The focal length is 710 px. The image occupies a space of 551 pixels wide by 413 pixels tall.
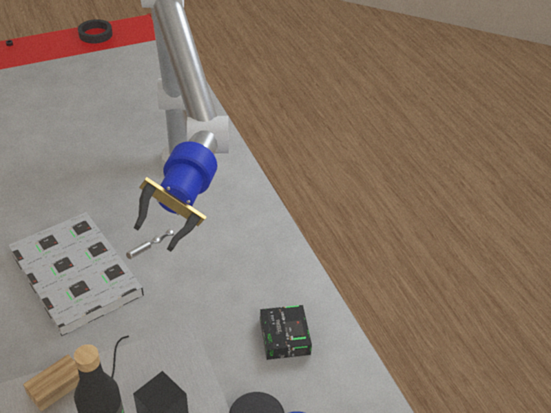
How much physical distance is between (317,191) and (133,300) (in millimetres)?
1637

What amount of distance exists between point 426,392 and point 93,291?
4.267 ft

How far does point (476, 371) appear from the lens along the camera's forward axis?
7.336 feet

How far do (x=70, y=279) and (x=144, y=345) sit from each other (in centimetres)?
18.7

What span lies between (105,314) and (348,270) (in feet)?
4.637

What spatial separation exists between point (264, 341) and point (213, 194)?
1.249 feet

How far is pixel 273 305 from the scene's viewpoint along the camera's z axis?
4.091 feet

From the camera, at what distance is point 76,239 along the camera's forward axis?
1311mm

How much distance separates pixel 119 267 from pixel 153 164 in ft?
1.025

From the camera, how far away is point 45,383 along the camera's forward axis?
1.088 m

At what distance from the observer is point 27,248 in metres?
1.292

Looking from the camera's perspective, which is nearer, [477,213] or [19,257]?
[19,257]

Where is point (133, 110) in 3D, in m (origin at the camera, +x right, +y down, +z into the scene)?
(-0.327, -0.222, 1.639)

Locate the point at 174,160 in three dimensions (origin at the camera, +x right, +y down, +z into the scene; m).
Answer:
(-0.149, -0.069, 1.045)

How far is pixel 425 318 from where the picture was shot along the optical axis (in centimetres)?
237.9

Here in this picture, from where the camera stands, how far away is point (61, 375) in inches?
43.25

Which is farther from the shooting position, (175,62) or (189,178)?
(175,62)

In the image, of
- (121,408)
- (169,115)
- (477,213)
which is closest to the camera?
(121,408)

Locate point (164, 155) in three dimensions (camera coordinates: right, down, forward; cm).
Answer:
(-23.1, -10.7, 147.5)

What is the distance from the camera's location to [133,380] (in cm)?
113.0

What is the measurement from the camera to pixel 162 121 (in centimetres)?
161.3

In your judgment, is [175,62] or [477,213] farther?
[477,213]

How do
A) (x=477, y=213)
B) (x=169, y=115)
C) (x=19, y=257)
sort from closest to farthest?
(x=19, y=257), (x=169, y=115), (x=477, y=213)
